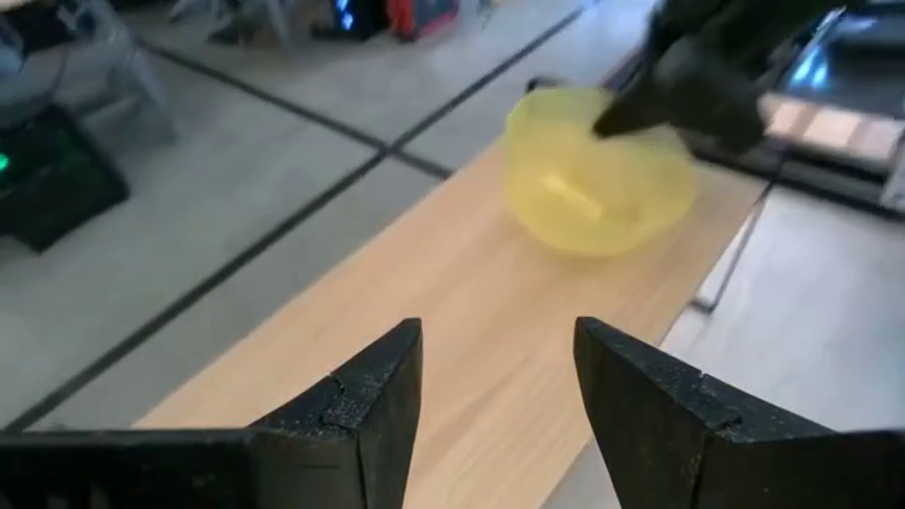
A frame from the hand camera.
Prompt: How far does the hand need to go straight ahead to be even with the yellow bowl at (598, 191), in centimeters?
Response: 20.8

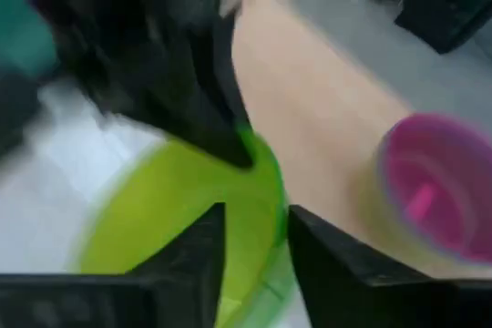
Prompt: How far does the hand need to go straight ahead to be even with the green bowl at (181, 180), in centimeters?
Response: 6.9

